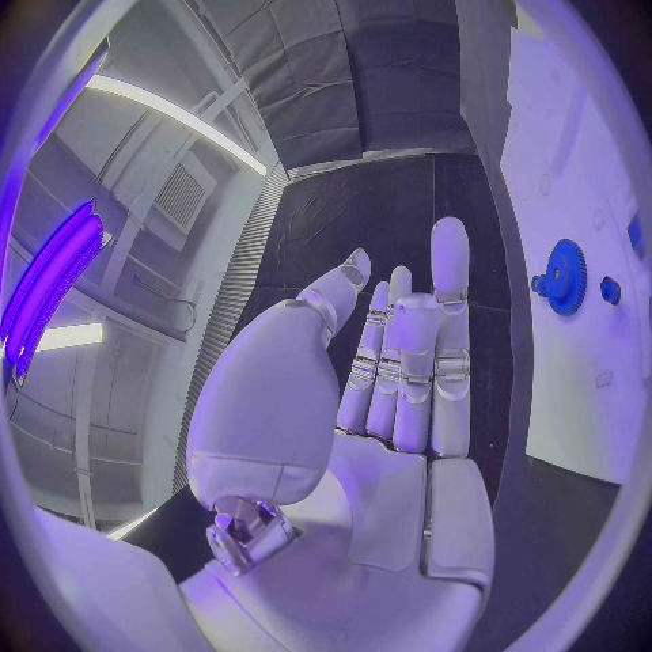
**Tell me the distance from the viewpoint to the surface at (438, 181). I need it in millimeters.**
About 749mm.

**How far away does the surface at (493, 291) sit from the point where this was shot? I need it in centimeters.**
About 57.0cm.

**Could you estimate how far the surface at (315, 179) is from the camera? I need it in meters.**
About 1.159m.

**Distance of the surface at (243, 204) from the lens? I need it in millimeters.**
About 1690mm.

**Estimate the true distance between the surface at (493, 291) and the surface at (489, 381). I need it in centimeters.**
About 29.1cm.

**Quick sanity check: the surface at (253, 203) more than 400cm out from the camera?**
Nope.

